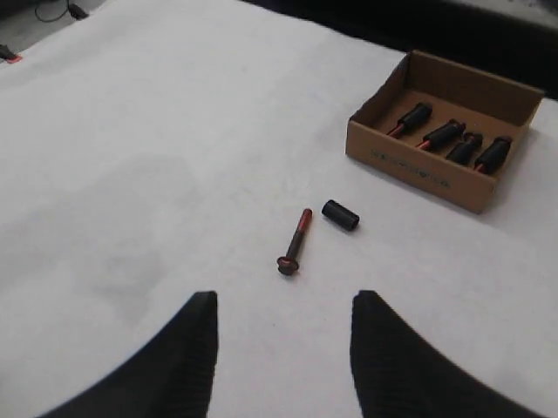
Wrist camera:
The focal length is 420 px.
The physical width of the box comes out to 148 mm.
